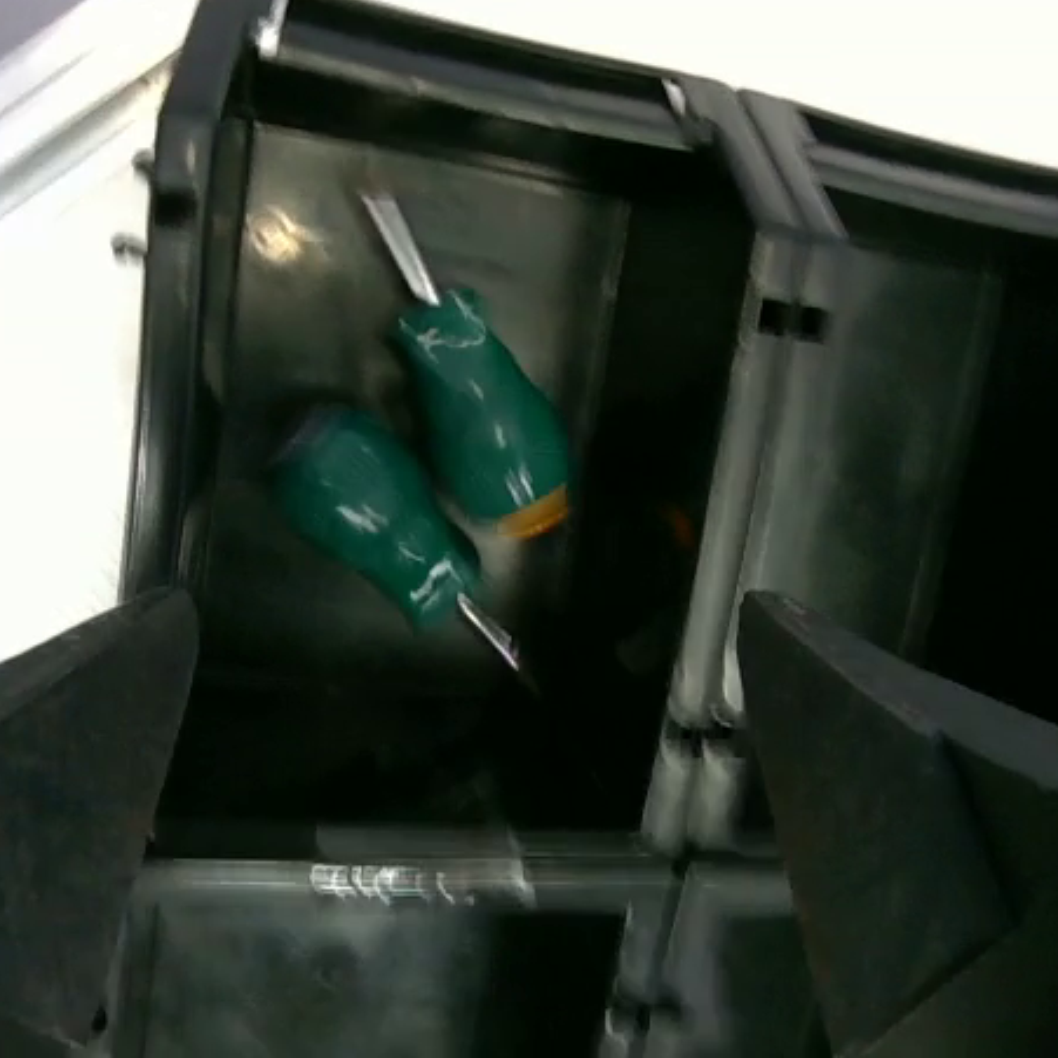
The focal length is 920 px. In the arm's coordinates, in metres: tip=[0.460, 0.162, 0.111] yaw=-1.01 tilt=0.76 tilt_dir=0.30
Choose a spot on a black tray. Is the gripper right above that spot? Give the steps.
Black tray: at (449, 62)
Where the gripper would land: (401, 530)
Error right in the picture: about 0.011 m
Error up in the picture: about 0.104 m
Picture right, in the arm's axes = (cos(yaw), sin(yaw)) = (cos(-1.01), sin(-1.01)) = (0.532, -0.847)
Picture up, in the arm's axes = (-sin(yaw), cos(yaw)) = (0.847, 0.532)
Move = error right * picture right + error up * picture up = 0.011 * (0.532, -0.847) + 0.104 * (0.847, 0.532) = (0.094, 0.046) m
Target = tip + move = (0.460, 0.162) + (0.094, 0.046) = (0.554, 0.208) m
Distance to move = sqrt(0.094^2 + 0.046^2) = 0.105 m
Lined up (within 0.02 m)? 0.105 >= 0.02, so no
